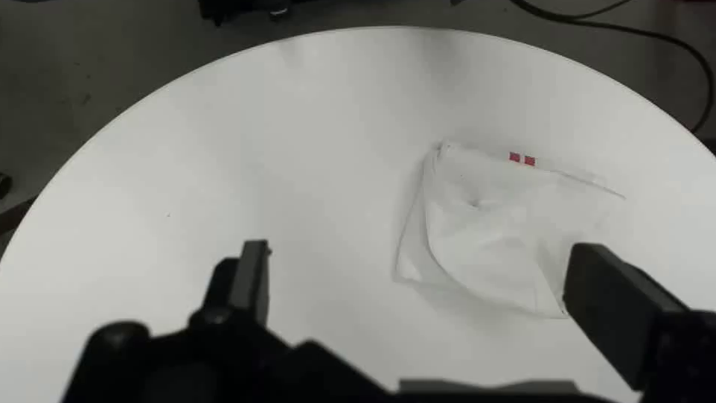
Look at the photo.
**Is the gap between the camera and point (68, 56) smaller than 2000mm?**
Yes

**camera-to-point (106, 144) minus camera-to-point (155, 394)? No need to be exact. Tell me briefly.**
Around 435mm deeper.

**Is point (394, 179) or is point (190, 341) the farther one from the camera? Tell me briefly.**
Point (394, 179) is the more distant one.

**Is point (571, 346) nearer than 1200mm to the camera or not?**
Yes

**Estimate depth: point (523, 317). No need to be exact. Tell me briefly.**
586mm, roughly.

